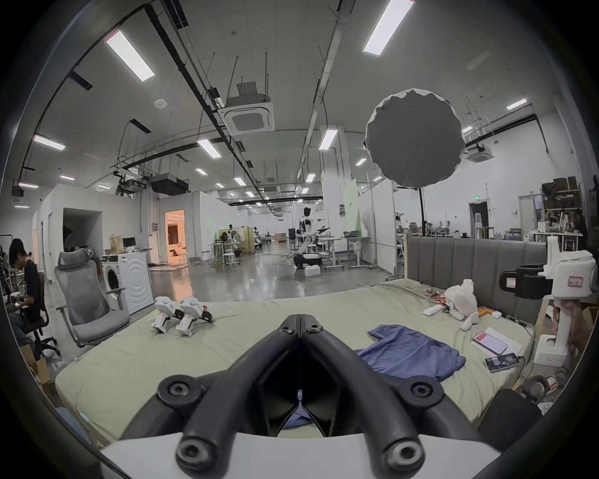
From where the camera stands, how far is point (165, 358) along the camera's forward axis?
18.42 inches

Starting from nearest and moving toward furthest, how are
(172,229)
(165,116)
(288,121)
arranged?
1. (165,116)
2. (288,121)
3. (172,229)

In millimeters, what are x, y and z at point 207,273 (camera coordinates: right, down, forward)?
(-2651, 954, 4593)

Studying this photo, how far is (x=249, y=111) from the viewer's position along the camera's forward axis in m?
2.631

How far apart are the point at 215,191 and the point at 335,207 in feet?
18.311

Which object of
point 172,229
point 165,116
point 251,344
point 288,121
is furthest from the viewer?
point 172,229

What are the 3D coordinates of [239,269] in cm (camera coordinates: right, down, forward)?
(-175.2, 86.7, 486.8)

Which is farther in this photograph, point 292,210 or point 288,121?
point 292,210

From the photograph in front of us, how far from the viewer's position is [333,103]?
14.914 ft

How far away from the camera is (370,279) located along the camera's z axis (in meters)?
2.961

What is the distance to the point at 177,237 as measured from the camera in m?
6.430

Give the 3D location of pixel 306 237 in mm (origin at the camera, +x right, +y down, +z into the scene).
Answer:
(169, -69, 4486)

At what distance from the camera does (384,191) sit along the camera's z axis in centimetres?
299.3

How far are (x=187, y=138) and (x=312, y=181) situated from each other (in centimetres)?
559.4

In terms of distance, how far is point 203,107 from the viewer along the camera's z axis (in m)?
2.509

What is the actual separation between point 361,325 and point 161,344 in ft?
3.147

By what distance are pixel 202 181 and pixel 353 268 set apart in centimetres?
743.8

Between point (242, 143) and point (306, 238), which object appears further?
point (242, 143)

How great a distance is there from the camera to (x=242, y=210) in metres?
7.522

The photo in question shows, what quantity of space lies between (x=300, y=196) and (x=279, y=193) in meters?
0.983

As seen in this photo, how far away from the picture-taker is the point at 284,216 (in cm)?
773.6

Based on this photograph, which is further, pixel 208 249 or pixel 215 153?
pixel 208 249

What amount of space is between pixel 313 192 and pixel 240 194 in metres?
3.407
